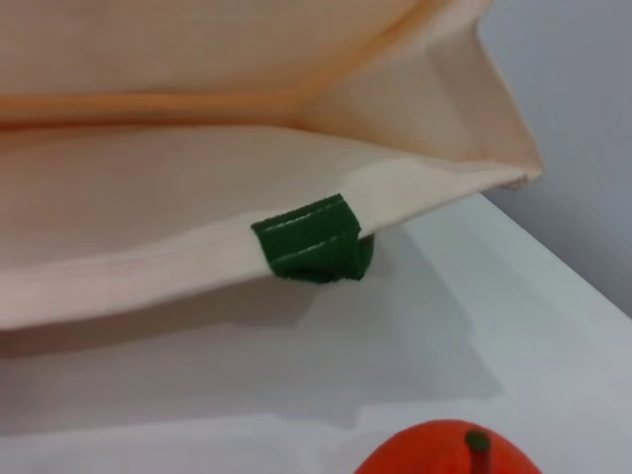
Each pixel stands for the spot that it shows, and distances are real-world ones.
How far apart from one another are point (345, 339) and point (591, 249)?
0.711 feet

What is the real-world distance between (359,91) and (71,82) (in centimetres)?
13.5

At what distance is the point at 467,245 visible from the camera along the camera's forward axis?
0.361 meters

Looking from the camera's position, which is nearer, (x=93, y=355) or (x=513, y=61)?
(x=93, y=355)

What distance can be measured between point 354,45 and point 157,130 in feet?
0.394

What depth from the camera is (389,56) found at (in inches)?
10.67

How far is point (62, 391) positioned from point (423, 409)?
14.4cm

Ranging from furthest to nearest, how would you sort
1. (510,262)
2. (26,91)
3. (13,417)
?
(510,262) → (26,91) → (13,417)

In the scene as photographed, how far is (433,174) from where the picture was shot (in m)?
0.247

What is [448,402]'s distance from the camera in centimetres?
25.8

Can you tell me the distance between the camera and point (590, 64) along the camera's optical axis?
38.8 centimetres

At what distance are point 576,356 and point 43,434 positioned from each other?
9.37 inches

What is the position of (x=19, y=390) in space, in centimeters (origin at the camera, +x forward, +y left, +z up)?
(22.9, 11.5, -5.8)

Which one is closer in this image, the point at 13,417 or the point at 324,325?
the point at 13,417

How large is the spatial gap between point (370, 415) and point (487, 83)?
0.139m

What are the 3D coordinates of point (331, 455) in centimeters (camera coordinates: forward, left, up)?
(22.8, -0.3, -8.2)

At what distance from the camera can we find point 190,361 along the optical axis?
253 millimetres

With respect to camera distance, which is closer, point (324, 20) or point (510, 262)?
point (324, 20)

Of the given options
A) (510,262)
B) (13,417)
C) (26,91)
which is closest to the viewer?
(13,417)

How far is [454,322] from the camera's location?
301 mm

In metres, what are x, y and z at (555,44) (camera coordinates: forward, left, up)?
(0.410, -0.158, 0.131)

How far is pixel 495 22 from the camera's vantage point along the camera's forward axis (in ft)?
1.487

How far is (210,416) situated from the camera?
23.3 cm
